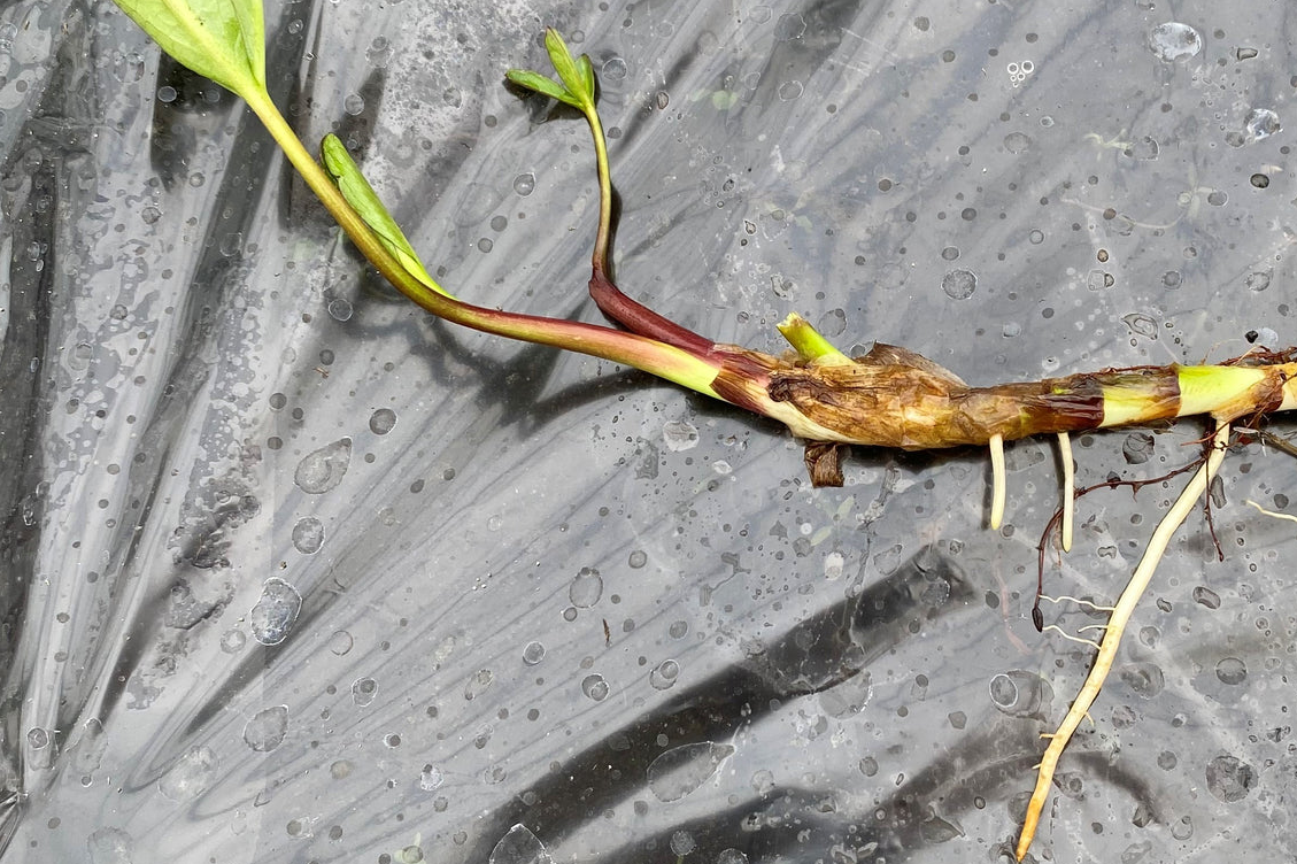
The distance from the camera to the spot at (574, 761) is two hundred thirteen millimetres.
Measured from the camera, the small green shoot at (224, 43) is two hundred seven millimetres away.
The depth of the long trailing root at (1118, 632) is two hundred six millimetres.
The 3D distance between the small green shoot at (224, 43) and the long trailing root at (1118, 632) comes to one hundred sixty-seven millimetres.
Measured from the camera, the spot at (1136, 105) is two hundred twenty-six millimetres away.
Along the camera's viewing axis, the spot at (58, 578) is two hundred seventeen millimetres out.
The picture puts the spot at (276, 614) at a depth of two hundred sixteen millimetres.
